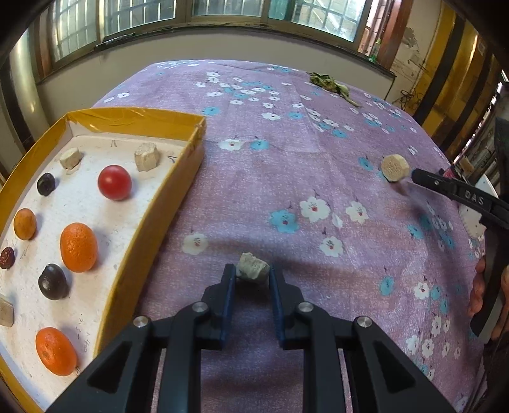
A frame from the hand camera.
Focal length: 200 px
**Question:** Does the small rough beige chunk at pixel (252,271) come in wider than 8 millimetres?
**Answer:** yes

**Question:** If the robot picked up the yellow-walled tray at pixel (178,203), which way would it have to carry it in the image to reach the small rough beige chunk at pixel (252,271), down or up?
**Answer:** down

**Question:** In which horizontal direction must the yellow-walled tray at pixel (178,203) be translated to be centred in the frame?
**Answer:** right

